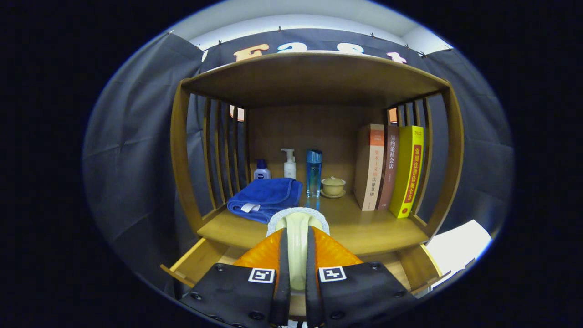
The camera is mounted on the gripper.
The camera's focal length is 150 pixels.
Tell me by how much the spot at pixel (x=293, y=141) is farther from the camera than the spot at pixel (x=204, y=253).
A. 8 cm
B. 16 cm
C. 30 cm
D. 58 cm
Answer:
C. 30 cm
Camera distance of the spot at pixel (x=237, y=173)?
A. 79 cm
B. 50 cm
Answer:
B. 50 cm
Given 70 cm, is the spot at pixel (x=269, y=211) nearer the camera than that?
A. No
B. Yes
Answer:
B. Yes
What depth does the camera see the spot at pixel (x=332, y=125) at?
A. 53 cm
B. 87 cm
Answer:
A. 53 cm
How far does the spot at pixel (x=268, y=82) lie from the point of view of this shot?
A. 65 cm
B. 45 cm
C. 94 cm
D. 31 cm
Answer:
D. 31 cm
